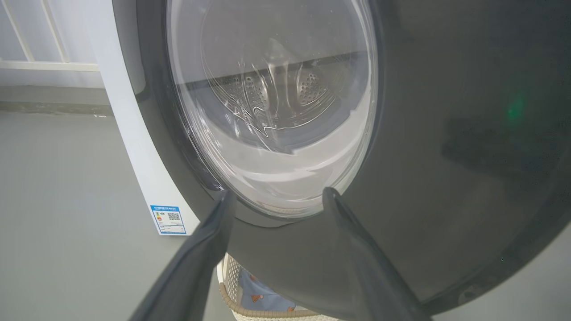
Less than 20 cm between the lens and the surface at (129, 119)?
No
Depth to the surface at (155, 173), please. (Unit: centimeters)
45.3 cm
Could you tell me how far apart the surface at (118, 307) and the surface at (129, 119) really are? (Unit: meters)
0.386 m
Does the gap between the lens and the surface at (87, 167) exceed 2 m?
No
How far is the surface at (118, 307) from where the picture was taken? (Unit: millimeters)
433 mm
